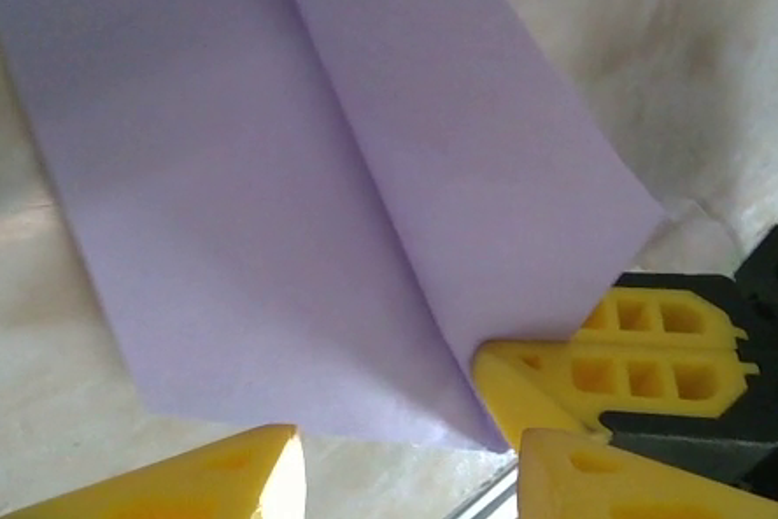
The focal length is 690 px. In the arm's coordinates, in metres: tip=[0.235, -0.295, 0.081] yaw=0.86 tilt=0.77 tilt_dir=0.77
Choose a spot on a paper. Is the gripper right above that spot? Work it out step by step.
Paper: at (286, 265)
Going straight down, the gripper lands at: (175, 259)
Error right in the image ≈ 0.025 m
Error up in the image ≈ -0.012 m
Image right, in the arm's axes = (cos(yaw), sin(yaw)) = (cos(0.86), sin(0.86)) = (0.652, 0.758)
Image up, in the arm's axes = (-sin(yaw), cos(yaw)) = (-0.758, 0.652)
Move = error right × image right + error up × image up = 0.025 × (0.652, 0.758) + (-0.012) × (-0.758, 0.652) = (0.025, 0.011) m
New position = tip + move = (0.235, -0.295) + (0.025, 0.011) = (0.260, -0.284) m
Length of the move = √(0.025² + 0.011²) = 0.027 m
Lined up (within 0.02 m)? 0.027 ≥ 0.02, so no
